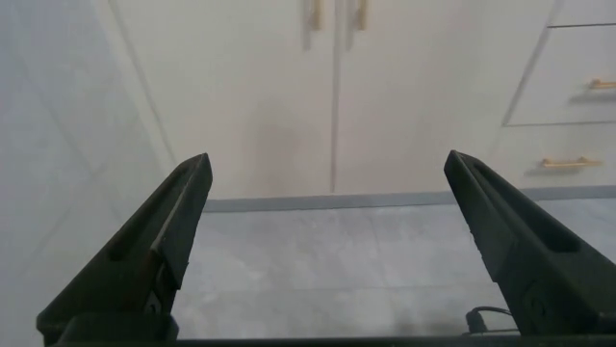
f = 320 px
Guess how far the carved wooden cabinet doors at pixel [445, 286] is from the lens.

I can't tell, because I don't see any carved wooden cabinet doors.

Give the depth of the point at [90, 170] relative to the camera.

22.2 inches, roughly.

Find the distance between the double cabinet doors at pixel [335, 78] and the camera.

Approximately 26.8 inches.

